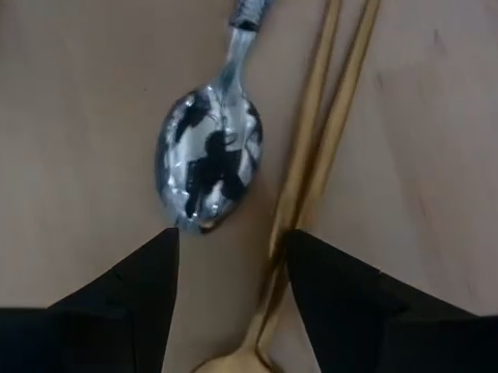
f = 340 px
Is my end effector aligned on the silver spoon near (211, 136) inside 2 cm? No.
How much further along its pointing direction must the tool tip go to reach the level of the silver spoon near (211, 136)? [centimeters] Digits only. 1.4
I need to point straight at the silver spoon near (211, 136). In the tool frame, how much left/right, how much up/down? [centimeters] 0.9 left, then 3.4 up
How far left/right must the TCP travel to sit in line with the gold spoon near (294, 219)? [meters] 0.019 right
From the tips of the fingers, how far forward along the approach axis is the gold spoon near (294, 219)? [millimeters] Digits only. 8
